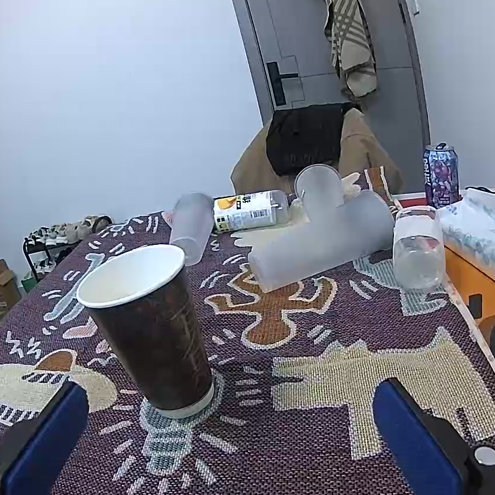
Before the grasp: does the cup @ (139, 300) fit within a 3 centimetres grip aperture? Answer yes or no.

no

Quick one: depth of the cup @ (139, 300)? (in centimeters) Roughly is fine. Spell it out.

twenty-three centimetres

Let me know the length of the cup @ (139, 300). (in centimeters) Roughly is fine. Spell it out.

fourteen centimetres

